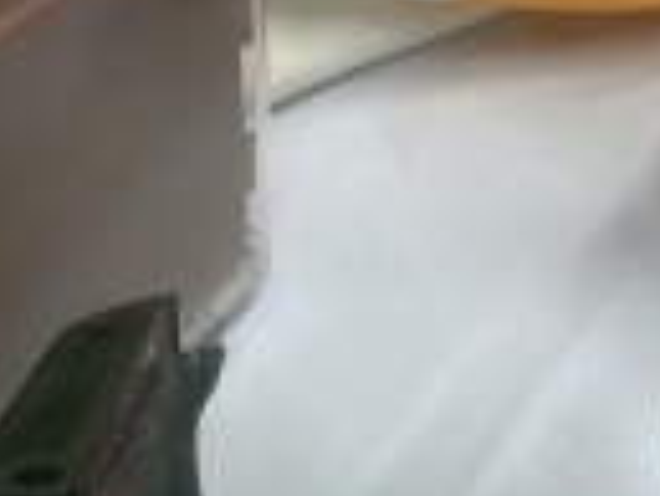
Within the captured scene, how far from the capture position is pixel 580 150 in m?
0.176

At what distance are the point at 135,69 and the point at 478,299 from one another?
0.065 metres

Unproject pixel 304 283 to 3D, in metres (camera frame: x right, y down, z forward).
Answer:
(-0.004, 0.005, 0.155)

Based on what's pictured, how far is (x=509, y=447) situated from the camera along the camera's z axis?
0.451 feet

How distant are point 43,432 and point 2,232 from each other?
0.032 m

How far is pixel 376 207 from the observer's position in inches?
6.51

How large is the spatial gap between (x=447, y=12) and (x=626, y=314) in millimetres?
59

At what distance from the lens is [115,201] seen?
4.09 inches

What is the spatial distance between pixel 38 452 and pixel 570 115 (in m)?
0.132

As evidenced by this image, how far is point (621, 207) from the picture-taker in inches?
6.60

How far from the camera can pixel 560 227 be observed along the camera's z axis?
16.4 centimetres

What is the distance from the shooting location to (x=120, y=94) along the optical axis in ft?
0.354

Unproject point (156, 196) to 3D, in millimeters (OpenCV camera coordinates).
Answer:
(-17, -5, 110)

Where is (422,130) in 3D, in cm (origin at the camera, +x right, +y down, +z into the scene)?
(1.4, -1.8, 17.8)

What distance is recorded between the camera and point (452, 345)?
14.8 centimetres

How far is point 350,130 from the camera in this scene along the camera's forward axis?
0.581ft

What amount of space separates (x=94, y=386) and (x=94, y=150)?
1.44 inches

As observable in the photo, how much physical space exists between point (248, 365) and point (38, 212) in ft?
0.174
